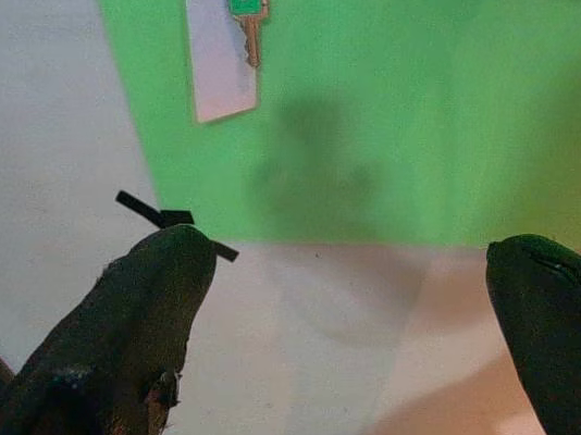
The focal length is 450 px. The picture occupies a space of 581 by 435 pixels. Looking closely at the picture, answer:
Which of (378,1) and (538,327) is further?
(378,1)

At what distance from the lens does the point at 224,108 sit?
0.295 metres

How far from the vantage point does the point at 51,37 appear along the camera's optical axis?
313 mm

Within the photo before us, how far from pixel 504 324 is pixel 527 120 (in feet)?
0.920

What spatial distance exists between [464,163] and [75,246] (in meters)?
0.380

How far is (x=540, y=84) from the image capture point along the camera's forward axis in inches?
11.92

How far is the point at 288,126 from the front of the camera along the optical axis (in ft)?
1.122

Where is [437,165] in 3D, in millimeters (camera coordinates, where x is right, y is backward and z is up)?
(120, -354, 42)

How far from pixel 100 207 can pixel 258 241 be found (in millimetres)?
150

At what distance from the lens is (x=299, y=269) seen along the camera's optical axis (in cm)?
45.2

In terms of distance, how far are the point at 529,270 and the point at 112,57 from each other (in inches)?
12.53

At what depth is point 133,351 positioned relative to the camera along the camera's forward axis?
0.066m

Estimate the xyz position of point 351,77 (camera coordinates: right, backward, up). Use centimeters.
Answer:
(4.4, -31.2, 10.0)

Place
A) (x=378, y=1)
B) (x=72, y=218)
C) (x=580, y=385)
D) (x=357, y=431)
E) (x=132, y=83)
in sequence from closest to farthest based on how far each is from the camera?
(x=580, y=385)
(x=378, y=1)
(x=132, y=83)
(x=72, y=218)
(x=357, y=431)

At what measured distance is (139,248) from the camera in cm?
8.8

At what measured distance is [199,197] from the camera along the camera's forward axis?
39.6 cm

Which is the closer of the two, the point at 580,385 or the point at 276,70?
the point at 580,385

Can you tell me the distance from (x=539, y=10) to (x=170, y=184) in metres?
0.307

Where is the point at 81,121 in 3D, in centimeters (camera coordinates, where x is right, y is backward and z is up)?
(-16.7, -35.6, 7.7)

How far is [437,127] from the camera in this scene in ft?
1.088

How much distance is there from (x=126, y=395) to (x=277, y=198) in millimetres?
328

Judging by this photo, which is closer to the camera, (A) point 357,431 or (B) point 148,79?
(B) point 148,79

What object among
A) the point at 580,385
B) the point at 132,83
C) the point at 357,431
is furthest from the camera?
the point at 357,431
